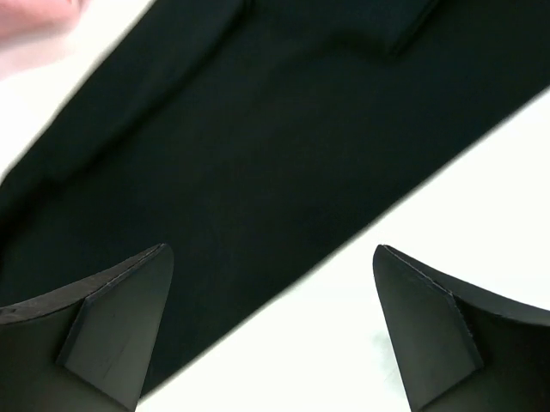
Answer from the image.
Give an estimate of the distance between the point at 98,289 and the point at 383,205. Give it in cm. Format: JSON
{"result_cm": 16.0}
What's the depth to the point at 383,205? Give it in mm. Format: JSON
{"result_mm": 202}
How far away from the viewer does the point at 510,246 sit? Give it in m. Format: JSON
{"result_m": 0.175}
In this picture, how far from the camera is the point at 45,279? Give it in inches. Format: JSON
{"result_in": 12.3}
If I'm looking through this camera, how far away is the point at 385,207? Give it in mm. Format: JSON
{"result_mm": 201}
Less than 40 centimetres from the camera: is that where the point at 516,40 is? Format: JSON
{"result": true}
